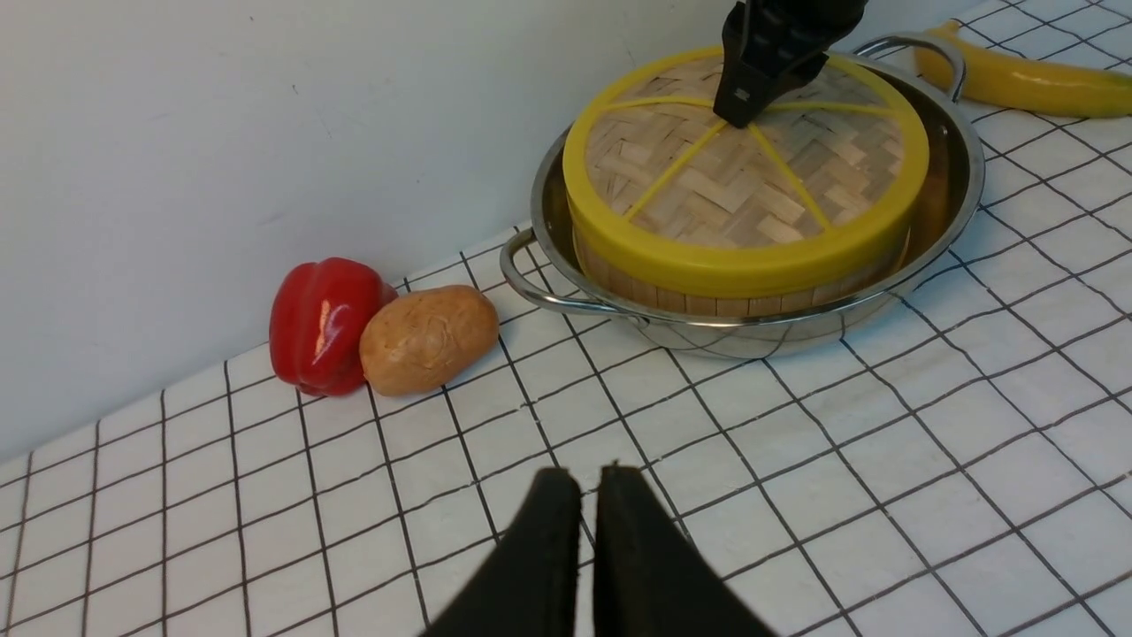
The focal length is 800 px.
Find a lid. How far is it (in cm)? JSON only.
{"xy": [729, 211], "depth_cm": 44.7}
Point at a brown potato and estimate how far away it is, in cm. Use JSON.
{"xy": [430, 333], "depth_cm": 48.7}
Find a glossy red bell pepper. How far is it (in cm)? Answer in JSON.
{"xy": [332, 295], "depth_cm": 50.5}
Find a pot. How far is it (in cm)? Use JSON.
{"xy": [748, 337], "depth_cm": 44.4}
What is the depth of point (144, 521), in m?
0.50
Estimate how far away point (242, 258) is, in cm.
55.2
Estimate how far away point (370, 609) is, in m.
0.43
